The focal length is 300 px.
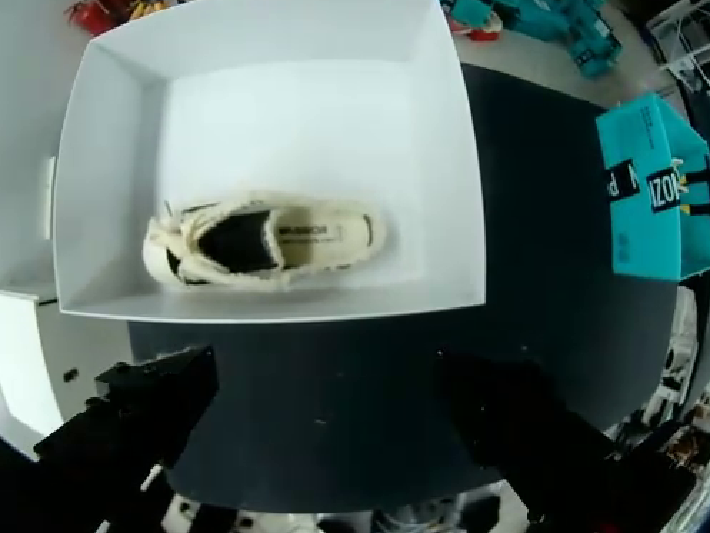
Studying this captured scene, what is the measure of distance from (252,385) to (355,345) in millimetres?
138

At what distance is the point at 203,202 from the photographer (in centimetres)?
31.6

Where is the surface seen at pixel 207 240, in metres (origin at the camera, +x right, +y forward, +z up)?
(-0.139, 0.262, 0.023)

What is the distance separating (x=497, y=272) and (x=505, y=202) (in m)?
0.09

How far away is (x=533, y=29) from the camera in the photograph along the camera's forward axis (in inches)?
42.11

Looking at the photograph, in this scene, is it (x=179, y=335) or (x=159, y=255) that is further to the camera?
(x=179, y=335)

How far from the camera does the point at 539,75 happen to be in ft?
3.73

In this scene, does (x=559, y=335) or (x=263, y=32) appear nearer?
(x=263, y=32)

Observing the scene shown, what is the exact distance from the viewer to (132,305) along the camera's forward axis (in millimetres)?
233

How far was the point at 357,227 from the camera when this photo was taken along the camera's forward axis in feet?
1.01

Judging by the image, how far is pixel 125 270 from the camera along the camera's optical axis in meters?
0.29

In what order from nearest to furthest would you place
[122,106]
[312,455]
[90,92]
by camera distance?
[90,92]
[122,106]
[312,455]

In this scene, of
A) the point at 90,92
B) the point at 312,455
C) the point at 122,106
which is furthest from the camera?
the point at 312,455

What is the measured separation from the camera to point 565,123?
37.1cm

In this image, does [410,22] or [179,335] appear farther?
[179,335]

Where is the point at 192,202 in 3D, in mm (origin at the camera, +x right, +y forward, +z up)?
(-192, 315, 75)

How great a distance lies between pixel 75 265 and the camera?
8.01 inches

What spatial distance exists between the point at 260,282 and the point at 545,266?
1.251 ft

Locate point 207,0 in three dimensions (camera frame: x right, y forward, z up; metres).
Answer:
(-0.133, 0.177, 0.254)

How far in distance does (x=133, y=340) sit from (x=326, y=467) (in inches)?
12.66

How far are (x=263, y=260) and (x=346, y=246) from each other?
0.284 feet

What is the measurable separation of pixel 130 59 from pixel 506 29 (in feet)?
5.75

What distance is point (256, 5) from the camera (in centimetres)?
20.0
